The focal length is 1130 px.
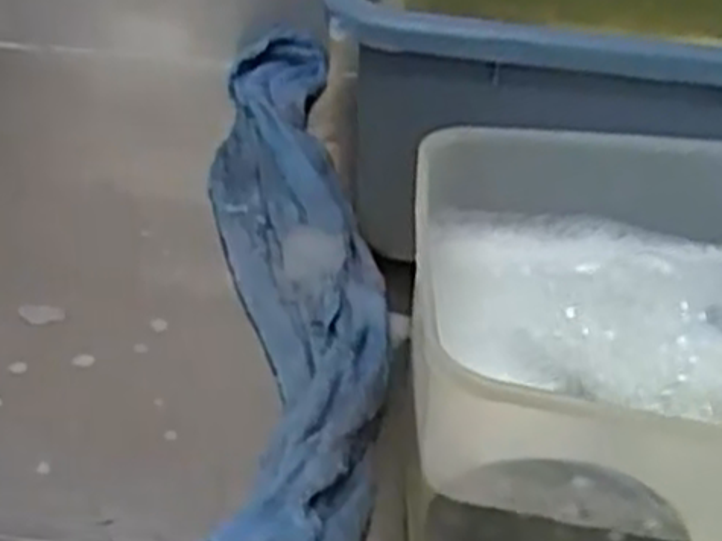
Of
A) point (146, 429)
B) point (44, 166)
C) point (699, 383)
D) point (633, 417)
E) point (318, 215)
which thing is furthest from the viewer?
point (44, 166)

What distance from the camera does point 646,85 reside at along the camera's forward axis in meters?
0.693

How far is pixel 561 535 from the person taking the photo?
0.509 m

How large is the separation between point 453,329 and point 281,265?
0.248 metres

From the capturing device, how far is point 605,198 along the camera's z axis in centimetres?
68.4

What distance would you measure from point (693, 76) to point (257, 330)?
30.8cm

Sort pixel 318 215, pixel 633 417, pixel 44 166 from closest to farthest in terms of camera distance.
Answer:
pixel 633 417 → pixel 318 215 → pixel 44 166

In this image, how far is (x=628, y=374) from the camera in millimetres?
592

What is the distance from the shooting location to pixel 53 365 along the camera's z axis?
2.279 ft

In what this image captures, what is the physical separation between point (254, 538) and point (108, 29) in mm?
692

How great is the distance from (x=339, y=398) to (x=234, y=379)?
74 millimetres

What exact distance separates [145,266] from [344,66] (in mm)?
403

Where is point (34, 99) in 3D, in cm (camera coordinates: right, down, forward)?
(-32.5, -17.0, 111.1)

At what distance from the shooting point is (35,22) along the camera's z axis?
111.2 centimetres

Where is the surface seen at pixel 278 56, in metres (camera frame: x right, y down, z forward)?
(-0.079, -0.201, 1.079)

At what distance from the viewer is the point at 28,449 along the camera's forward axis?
2.047ft

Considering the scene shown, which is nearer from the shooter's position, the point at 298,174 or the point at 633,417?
the point at 633,417

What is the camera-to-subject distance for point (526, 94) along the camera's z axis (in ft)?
2.351

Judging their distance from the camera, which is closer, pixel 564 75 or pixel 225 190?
pixel 564 75

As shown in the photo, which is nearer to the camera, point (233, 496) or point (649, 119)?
point (233, 496)

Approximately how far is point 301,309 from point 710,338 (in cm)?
26.8

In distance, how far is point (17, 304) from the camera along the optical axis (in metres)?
0.741

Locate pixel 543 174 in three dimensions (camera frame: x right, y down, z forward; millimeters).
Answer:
(105, -56, 675)
